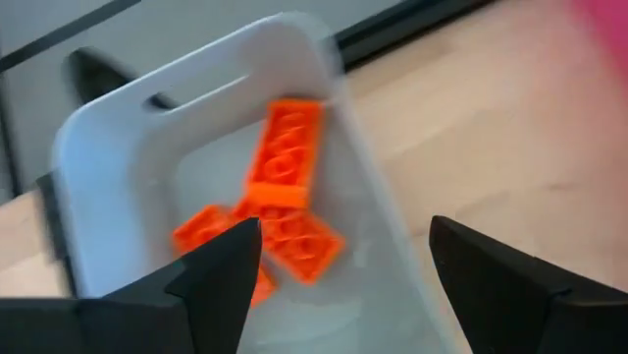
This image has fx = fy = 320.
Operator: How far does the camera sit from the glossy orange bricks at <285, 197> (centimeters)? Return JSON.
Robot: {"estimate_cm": 17.4}
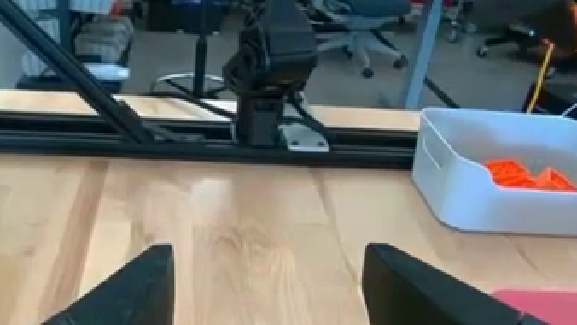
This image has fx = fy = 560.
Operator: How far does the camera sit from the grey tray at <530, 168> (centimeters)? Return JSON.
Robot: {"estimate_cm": 66.8}
